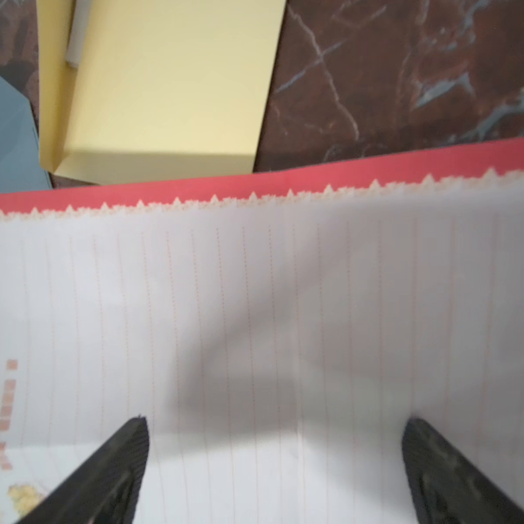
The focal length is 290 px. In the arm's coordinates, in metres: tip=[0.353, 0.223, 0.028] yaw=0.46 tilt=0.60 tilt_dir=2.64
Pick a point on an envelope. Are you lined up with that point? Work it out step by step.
Envelope: at (156, 112)
Where the gripper would land if lowered vertically: (288, 414)
Error right in the picture ≈ -0.060 m
Error up in the picture ≈ 0.112 m
Picture right, in the arm's axes = (cos(yaw), sin(yaw)) = (cos(0.46), sin(0.46)) = (0.896, 0.444)
Picture up, in the arm's axes = (-sin(yaw), cos(yaw)) = (-0.444, 0.896)
Move = error right * picture right + error up * picture up = -0.060 * (0.896, 0.444) + 0.112 * (-0.444, 0.896) = (-0.103, 0.074) m
Target = tip + move = (0.353, 0.223) + (-0.103, 0.074) = (0.250, 0.297) m
Length of the move = sqrt((-0.103)^2 + 0.074^2) = 0.127 m
Lined up (within 0.02 m)? 0.127 >= 0.02, so no
